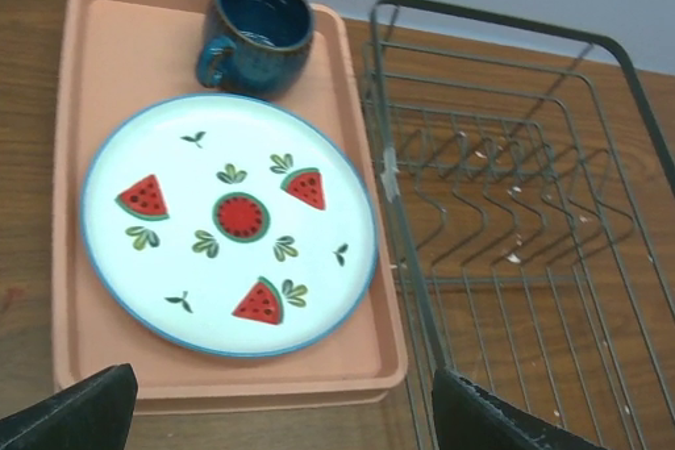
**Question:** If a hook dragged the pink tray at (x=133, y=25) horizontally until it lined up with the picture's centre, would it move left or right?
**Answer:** right

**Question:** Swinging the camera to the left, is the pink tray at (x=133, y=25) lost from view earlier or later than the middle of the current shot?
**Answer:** later

